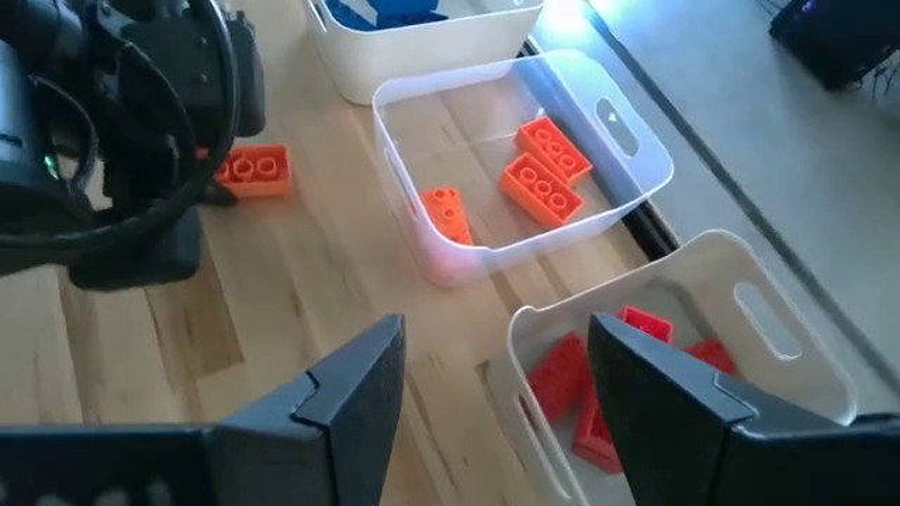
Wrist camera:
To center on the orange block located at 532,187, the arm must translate right.
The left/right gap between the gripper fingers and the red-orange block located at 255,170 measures 168mm left.
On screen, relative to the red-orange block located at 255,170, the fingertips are lower.
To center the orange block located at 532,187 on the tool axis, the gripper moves 49mm right and 26mm down.
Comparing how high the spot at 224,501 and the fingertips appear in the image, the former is lower.
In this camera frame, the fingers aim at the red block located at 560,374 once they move down.
